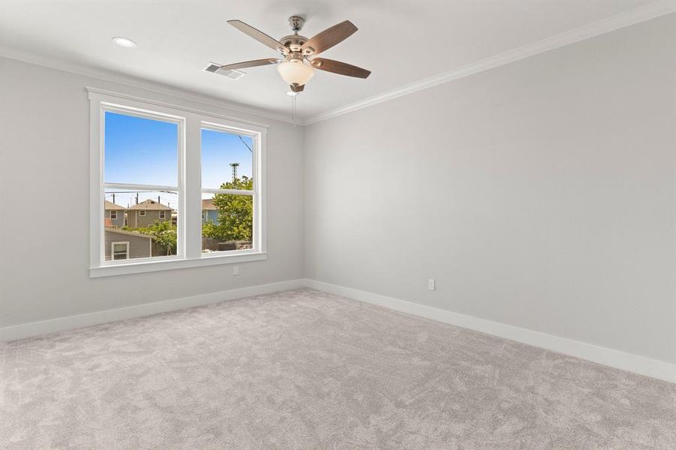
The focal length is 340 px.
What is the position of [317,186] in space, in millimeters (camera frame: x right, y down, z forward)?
(-325, -619, 5453)

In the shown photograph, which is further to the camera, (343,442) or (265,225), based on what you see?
(265,225)

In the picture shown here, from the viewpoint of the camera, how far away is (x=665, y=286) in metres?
2.51

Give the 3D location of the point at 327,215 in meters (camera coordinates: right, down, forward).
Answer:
(-0.16, -0.15, 5.30)

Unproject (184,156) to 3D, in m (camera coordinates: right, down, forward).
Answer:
(-1.98, -0.89, 4.40)

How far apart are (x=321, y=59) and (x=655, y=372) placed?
345 centimetres

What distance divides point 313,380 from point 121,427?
46.1 inches

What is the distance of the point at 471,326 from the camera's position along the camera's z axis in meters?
3.57

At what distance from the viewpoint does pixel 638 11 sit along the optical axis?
8.36 ft

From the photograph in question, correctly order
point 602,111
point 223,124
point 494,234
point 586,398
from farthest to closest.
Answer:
point 223,124 > point 494,234 > point 602,111 > point 586,398

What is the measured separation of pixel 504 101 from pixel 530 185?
87 cm

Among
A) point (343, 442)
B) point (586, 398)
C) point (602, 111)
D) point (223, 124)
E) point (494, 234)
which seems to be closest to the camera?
point (343, 442)

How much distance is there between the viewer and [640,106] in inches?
102

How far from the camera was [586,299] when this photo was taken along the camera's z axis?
9.37 ft

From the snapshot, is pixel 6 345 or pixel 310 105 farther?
pixel 310 105

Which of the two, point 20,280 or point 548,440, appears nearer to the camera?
point 548,440

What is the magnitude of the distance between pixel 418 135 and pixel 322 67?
1.73 metres

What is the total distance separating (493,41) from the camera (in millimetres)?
3033

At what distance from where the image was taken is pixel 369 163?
184 inches

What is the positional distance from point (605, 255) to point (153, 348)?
3.91 m

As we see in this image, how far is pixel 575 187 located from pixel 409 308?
2.18 m

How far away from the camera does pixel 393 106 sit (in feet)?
14.2

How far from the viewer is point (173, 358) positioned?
2.81m
